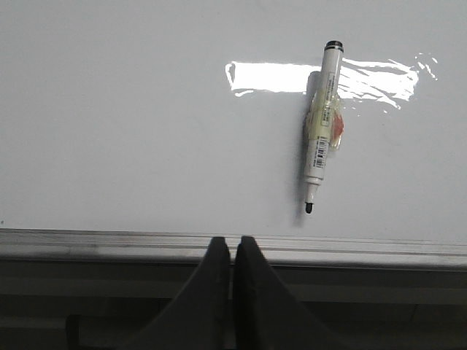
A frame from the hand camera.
(1) Please report the distance between the fingertips and the marker at (322, 138).
a. 0.18 meters b. 0.28 meters
Solution: a.
